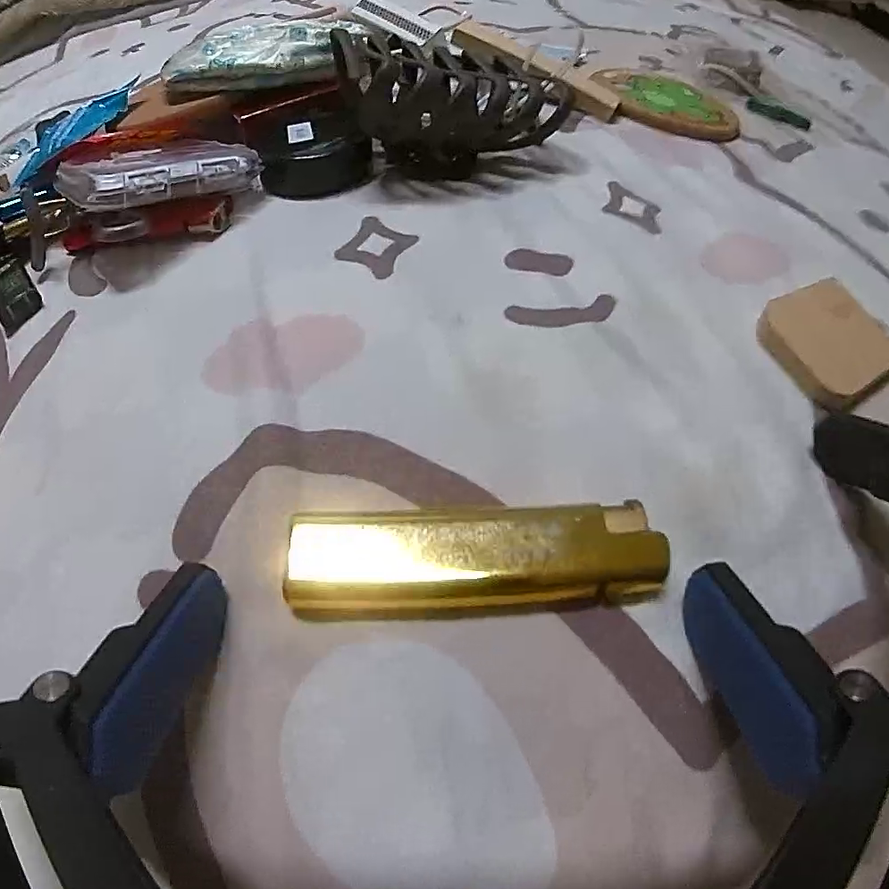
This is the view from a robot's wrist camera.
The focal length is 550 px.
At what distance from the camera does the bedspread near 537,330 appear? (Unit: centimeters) I'd say 15.2 cm.
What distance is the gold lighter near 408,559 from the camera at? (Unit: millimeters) The gold lighter near 408,559 sits about 103 mm away.
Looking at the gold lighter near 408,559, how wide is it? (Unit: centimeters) Best guess: 2.1 cm.
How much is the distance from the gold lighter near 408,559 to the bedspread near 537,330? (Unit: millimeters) Around 78 mm, point to point.
